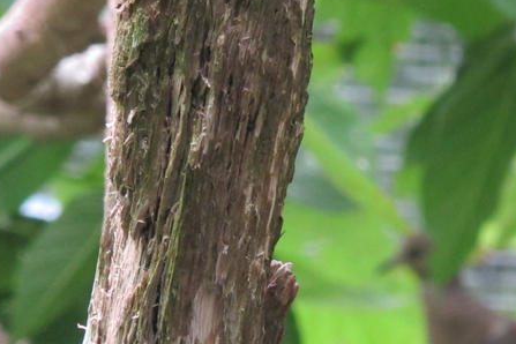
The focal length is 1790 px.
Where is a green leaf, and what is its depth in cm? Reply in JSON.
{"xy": [472, 144], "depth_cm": 114.4}
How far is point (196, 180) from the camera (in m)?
0.67
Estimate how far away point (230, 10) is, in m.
0.67
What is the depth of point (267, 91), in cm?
67.3
